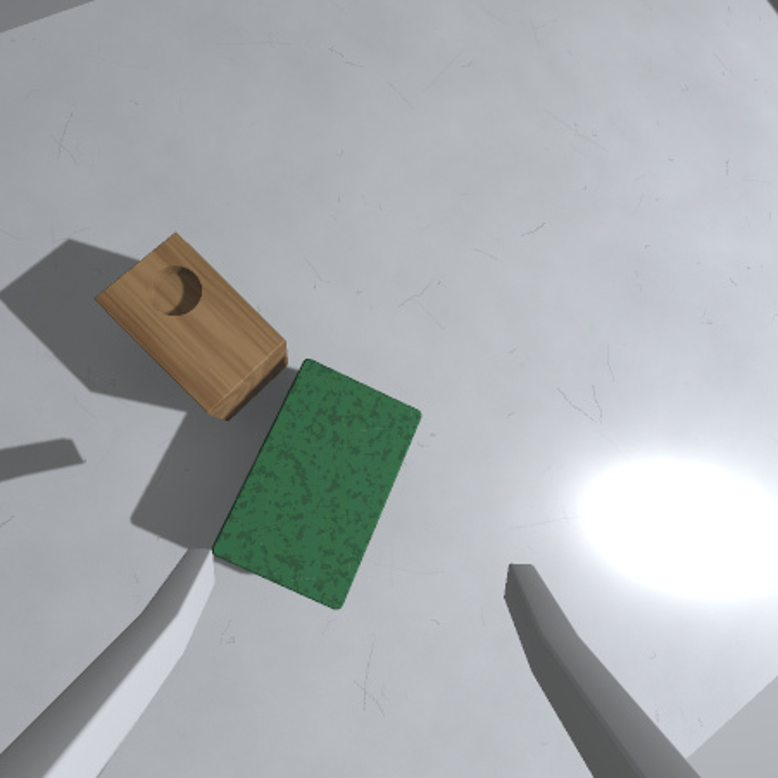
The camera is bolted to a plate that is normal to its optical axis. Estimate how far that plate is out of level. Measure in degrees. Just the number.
14
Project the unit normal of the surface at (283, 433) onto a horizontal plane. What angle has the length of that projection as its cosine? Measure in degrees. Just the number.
90
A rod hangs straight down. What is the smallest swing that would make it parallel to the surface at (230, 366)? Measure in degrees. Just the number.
90
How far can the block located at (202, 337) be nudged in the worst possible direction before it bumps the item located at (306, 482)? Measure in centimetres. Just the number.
1
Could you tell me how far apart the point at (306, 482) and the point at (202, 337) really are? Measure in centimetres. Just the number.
7
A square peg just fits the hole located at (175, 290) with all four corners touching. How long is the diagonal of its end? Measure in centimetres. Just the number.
2
